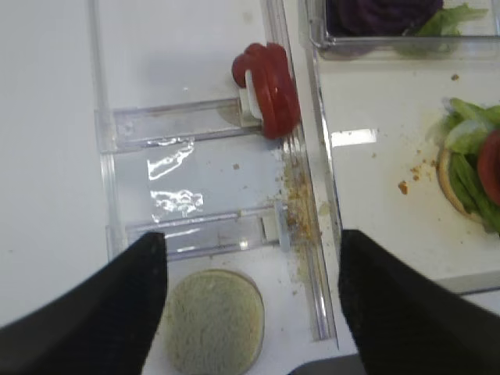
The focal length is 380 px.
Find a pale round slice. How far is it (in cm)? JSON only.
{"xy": [212, 321], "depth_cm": 31.9}
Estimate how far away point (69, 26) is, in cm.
36.1
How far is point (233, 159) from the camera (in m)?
0.351
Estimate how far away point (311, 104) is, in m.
0.359
